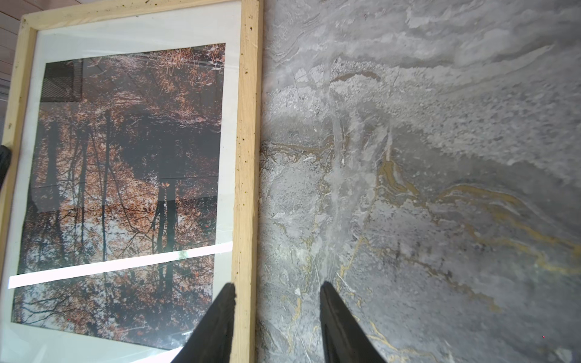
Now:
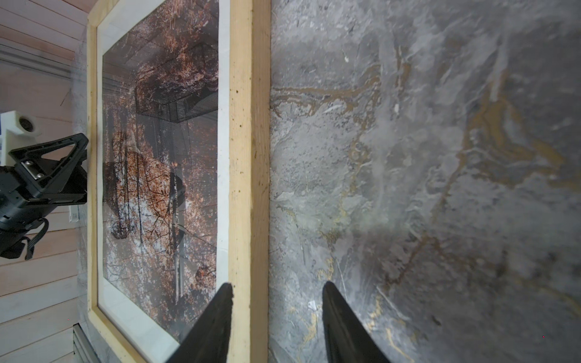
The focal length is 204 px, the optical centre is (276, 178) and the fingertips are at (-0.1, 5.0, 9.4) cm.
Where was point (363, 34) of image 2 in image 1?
[324, 117]
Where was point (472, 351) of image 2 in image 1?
[388, 306]
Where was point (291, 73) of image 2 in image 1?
[283, 135]
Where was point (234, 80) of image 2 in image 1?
[241, 132]
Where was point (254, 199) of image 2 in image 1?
[255, 210]
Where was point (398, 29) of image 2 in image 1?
[342, 117]
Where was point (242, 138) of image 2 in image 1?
[247, 170]
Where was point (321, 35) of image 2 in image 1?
[301, 114]
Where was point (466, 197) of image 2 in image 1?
[379, 213]
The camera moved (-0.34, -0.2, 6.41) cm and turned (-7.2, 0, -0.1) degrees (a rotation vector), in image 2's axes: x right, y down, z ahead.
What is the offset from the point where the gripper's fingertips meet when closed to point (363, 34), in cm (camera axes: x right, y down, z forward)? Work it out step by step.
Match in image 1: (324, 117)
Lens distortion: small
Without the rotation = (324, 117) rotated by (7.2, 0, 0.1) degrees = (326, 88)
Shift in y = 88 - 34 = 54 px
Pixels from centre = 88 - 178 = -90 px
Depth = (focal length * move down - pixels from centre * move ahead) / shift = (204 * (-0.2) - (-90) * 6.41) / 54 = (-40.8 - (-576.9)) / 54 = 536.1 / 54 = 9.9 cm
Right of the camera ~ 4.2 cm
Down from the camera ~ -6.6 cm
From the fingertips = (right, down, depth) - fingertips = (4.2, -6.6, 9.9) - (-0.1, 5.0, 9.4) = (4.3, -11.6, 0.5) cm
If I closed now, would that point be between the fingertips? no
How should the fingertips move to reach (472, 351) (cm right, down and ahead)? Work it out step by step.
Match in image 1: (388, 306)
Lens distortion: small
Without the rotation = (388, 306) rotated by (7.2, 0, 0.1) degrees = (380, 273)
Shift in x = 380 - 472 = -92 px
Pixels from centre = 380 - 276 = 104 px
Depth = (focal length * move right - pixels from centre * move ahead) / shift = (204 * (-0.34) - 104 * 6.41) / (-92) = (-69.36 - 666.64) / (-92) = -736 / (-92) = 8.0 cm
Right of the camera ~ 7.7 cm
Down from the camera ~ 6.4 cm
From the fingertips = (right, down, depth) - fingertips = (7.7, 6.4, 8.0) - (-0.1, 5.0, 9.4) = (7.8, 1.4, -1.4) cm
If I closed now, would that point be between the fingertips? no
